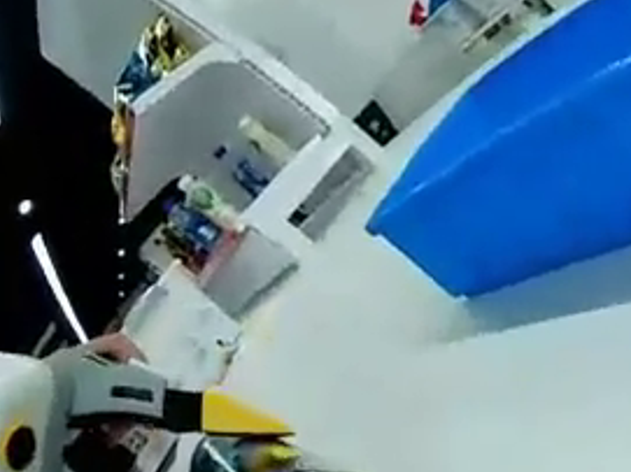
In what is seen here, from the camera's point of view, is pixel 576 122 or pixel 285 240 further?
pixel 285 240

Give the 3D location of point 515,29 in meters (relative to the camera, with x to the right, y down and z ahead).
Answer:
(0.960, -1.119, 2.232)

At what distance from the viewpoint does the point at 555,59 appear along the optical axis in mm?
288

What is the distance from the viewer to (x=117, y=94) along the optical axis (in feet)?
3.736

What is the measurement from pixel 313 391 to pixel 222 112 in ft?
3.494

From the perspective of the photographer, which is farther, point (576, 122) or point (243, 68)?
point (243, 68)

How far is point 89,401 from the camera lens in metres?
0.238

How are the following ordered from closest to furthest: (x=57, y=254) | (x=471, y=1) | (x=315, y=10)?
1. (x=471, y=1)
2. (x=315, y=10)
3. (x=57, y=254)

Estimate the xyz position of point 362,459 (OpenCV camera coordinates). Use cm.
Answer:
(2.4, 12.2, 25.0)

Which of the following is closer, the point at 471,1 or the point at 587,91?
the point at 587,91

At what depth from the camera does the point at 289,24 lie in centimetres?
283.1

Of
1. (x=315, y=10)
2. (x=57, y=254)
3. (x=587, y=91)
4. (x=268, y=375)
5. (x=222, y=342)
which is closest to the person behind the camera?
(x=587, y=91)

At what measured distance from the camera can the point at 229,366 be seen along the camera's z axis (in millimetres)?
956

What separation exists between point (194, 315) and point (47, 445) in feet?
2.924

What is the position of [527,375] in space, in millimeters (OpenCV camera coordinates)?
(88, 56, 185)

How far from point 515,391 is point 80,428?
0.231m

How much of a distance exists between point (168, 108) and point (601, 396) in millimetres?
1173

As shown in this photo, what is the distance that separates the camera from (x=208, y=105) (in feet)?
4.332

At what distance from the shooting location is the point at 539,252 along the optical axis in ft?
0.722

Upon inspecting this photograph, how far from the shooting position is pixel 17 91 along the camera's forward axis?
2.779 meters

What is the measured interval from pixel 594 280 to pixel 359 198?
0.839 meters

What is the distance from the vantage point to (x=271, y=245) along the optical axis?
1062 mm

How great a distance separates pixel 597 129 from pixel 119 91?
3.910 feet
